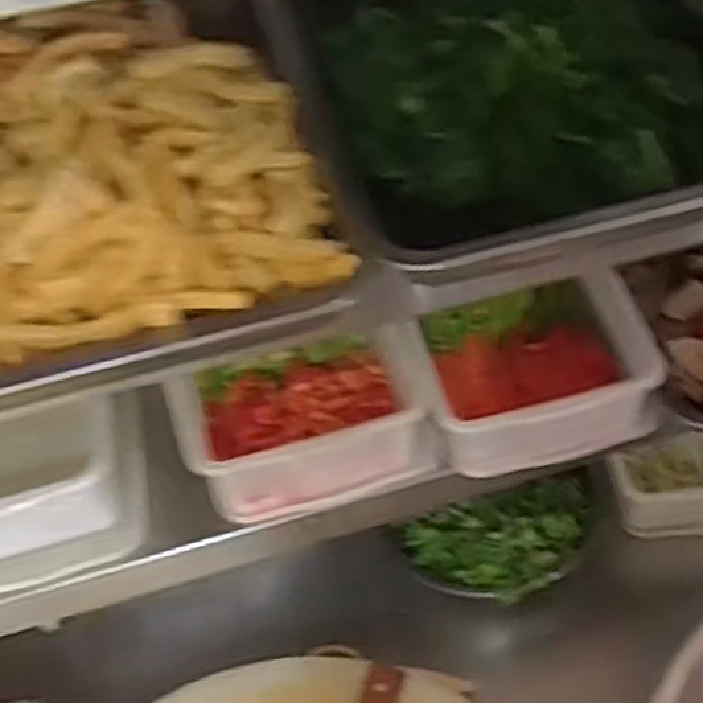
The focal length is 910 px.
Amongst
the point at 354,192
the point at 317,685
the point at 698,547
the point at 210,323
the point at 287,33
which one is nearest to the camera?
the point at 210,323

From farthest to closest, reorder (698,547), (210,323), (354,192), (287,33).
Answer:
(698,547) → (287,33) → (354,192) → (210,323)

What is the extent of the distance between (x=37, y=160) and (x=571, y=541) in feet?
1.763

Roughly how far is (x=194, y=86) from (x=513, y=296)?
0.987ft

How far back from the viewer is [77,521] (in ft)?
2.444

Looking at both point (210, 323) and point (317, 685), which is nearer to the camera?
point (210, 323)

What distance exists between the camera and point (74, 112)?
1.882 ft

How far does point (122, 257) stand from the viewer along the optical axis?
50.7 centimetres

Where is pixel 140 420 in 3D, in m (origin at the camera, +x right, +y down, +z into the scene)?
(-0.170, 0.061, 0.787)

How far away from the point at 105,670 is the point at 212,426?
13.94 inches

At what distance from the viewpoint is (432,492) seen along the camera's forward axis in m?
0.862

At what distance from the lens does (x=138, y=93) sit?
59.2 centimetres

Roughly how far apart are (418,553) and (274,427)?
211mm

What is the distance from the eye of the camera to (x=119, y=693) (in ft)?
3.029

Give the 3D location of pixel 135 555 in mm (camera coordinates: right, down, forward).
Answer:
(-163, 159, 718)

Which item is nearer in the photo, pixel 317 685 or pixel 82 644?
pixel 317 685

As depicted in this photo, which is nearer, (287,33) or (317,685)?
(287,33)

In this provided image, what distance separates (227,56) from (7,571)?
419mm

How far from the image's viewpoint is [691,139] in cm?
54.1

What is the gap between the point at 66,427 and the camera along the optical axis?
0.766 m

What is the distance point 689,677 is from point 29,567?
520mm

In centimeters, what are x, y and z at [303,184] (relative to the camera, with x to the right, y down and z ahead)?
(-2.6, -9.6, 56.8)

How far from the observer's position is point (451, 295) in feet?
3.298
